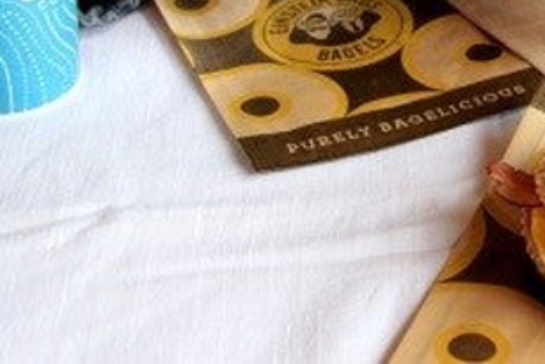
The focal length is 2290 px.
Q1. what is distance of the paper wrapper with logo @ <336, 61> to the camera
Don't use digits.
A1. One hundred two centimetres.

